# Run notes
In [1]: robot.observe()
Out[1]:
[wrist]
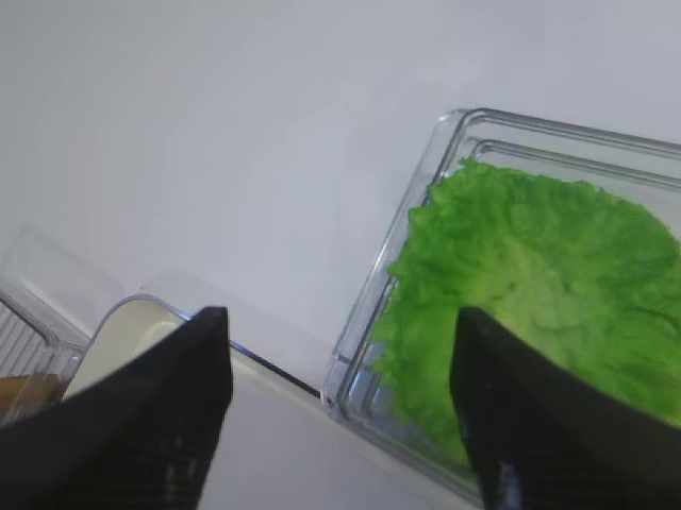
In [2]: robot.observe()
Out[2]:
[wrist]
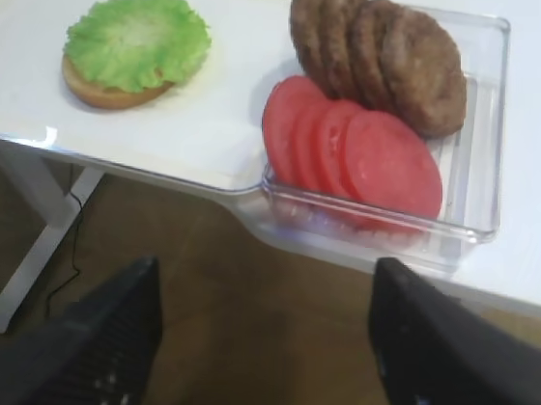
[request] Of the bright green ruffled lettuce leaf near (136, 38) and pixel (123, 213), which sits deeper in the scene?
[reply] pixel (123, 213)
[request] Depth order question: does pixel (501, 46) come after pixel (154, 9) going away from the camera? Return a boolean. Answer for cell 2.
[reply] False
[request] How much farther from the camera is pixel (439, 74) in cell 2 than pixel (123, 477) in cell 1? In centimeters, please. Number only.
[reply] 27.0
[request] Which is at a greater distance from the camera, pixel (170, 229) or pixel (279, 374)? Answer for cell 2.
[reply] pixel (170, 229)
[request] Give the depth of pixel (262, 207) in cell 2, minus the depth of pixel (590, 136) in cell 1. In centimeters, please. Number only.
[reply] 5.3
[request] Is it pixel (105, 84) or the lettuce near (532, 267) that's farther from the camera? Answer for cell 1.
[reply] pixel (105, 84)
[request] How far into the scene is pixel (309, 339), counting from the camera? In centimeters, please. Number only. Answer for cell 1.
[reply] 28.7
